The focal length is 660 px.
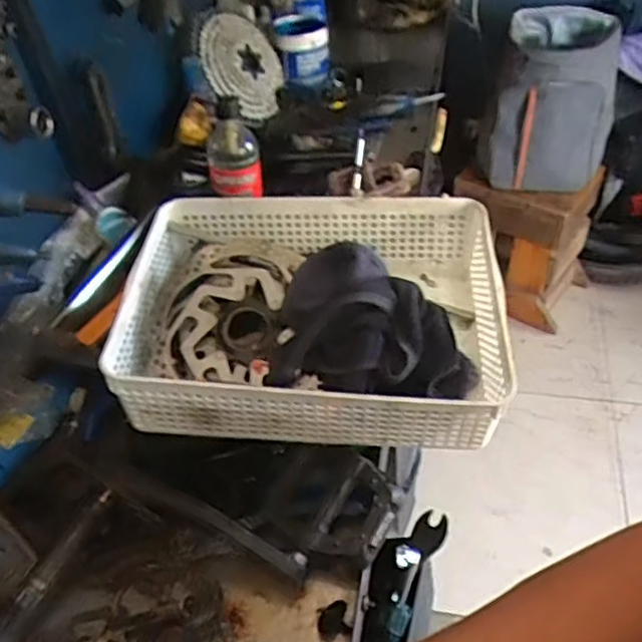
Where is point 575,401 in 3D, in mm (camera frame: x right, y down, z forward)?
(645, 205, 1676)

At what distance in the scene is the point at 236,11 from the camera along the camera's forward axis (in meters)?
1.132

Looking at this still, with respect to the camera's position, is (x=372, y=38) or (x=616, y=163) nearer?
(x=372, y=38)

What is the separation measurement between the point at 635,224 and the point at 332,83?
1.307 meters

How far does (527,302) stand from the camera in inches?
71.74

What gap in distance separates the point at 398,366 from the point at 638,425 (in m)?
1.304

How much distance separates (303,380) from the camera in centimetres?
57.9

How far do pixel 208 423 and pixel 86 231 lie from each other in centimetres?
39.3

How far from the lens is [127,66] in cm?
88.2

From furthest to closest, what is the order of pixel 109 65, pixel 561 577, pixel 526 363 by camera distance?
pixel 526 363 > pixel 109 65 > pixel 561 577

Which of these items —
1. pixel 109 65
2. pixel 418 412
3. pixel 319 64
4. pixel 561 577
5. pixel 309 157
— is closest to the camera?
pixel 561 577

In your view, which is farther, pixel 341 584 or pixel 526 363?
pixel 526 363

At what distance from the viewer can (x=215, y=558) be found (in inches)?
23.10

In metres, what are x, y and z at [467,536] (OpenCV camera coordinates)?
(0.313, 0.458, 1.407)

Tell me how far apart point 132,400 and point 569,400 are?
4.573 feet

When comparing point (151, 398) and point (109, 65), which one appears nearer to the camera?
point (151, 398)

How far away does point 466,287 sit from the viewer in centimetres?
68.7

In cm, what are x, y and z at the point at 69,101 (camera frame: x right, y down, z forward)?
(-29.6, -25.8, 77.9)

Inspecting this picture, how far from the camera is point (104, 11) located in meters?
0.844

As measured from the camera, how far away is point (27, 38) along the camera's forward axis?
2.276 feet

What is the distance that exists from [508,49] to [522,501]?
1.005m

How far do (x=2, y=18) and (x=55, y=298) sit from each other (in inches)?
11.36

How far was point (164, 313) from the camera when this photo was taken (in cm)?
59.1
